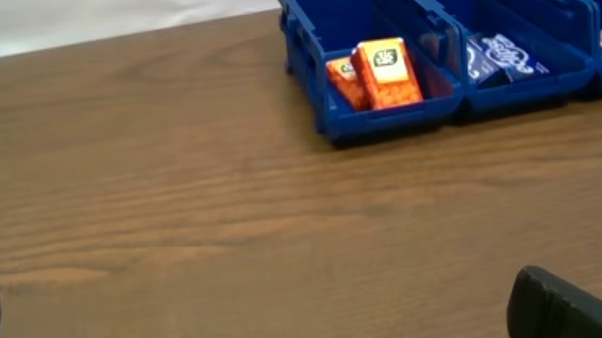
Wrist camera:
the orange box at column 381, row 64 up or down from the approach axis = down
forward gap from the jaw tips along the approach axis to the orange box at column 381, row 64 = 0.301 meters
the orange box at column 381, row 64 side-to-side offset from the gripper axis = 0.084 meters to the right
